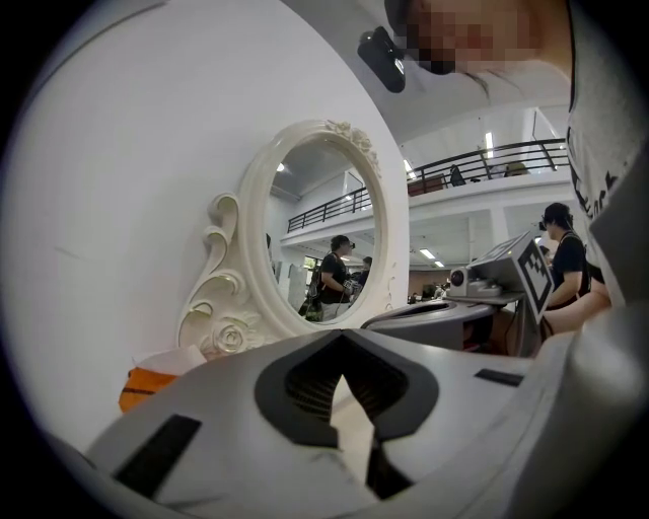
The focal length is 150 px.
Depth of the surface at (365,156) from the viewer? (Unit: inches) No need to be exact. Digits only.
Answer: 18
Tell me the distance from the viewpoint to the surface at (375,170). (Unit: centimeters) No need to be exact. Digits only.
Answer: 51
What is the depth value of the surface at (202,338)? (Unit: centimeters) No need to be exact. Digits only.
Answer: 18
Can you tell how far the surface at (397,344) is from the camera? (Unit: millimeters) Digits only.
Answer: 80
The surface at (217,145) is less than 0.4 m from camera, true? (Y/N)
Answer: Y
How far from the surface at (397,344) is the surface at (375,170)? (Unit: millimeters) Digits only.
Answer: 584
